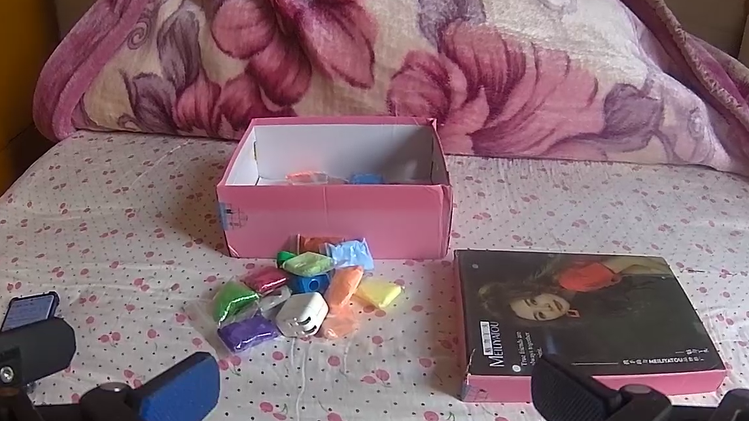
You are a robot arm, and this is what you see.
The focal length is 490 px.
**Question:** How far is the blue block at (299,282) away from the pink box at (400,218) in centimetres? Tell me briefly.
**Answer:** I'd say 14.2cm.

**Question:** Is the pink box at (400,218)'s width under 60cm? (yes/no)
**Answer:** Yes

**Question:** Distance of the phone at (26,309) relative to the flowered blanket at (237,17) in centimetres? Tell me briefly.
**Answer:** roughly 60.7cm

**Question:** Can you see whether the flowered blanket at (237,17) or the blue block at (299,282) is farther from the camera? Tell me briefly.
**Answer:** It's the flowered blanket.

